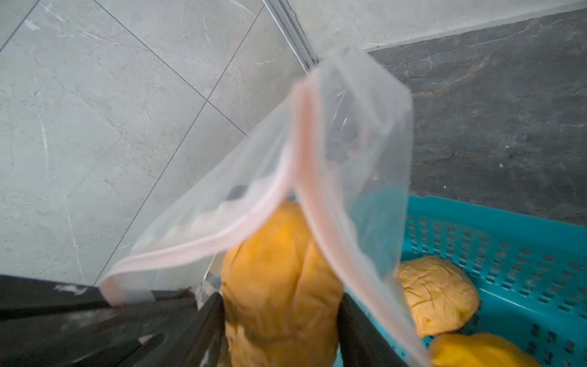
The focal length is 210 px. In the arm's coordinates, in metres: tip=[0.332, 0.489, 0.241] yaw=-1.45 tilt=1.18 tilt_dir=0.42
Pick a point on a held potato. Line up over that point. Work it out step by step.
Held potato: at (280, 253)
Where the gripper would land: (284, 301)
Error right in the image ≈ 0.014 m
Error up in the image ≈ 0.012 m
Image right, in the arm's axes = (cos(yaw), sin(yaw)) = (cos(-1.45), sin(-1.45)) = (0.121, -0.993)
Image up, in the arm's axes = (-sin(yaw), cos(yaw)) = (0.993, 0.121)
Move = error right · image right + error up · image up = 0.014 · (0.121, -0.993) + 0.012 · (0.993, 0.121) = (0.014, -0.012) m
Goal = tip + move = (0.332, 0.489) + (0.014, -0.012) = (0.346, 0.477) m
Length of the move = √(0.014² + (-0.012)²) = 0.018 m
Lined up already (within 0.02 m)? 0.018 < 0.02, so yes
